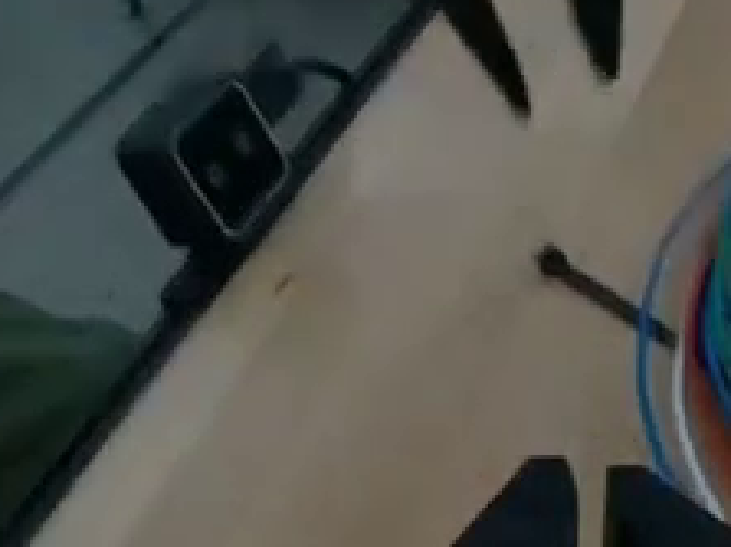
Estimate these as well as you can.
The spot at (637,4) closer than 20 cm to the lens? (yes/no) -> No.
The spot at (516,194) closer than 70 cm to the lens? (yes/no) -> Yes.
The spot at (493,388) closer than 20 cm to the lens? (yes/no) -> No.
